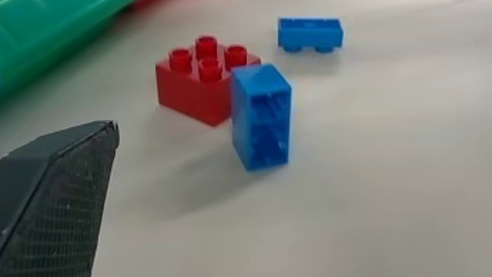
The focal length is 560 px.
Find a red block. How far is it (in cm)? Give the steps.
Position in the image: (194, 74)
Edges: (181, 112), (219, 45)
Apparent size = sqrt((219 - 181)**2 + (112 - 45)**2) = 77 px
Actual size ~ 3.6 cm
Depth = focal length * actual size / apparent size = 560 * 3.6 / 77 = 26.2 cm
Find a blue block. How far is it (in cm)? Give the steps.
Position in the image: (261, 92)
Edges: (260, 64), (260, 167)
Apparent size = 167 - 64 = 103 px
Actual size ~ 3.8 cm
Depth = focal length * actual size / apparent size = 560 * 3.8 / 103 = 20.7 cm
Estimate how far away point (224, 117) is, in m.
0.239
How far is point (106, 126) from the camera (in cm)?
9.6
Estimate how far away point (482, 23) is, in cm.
33.3
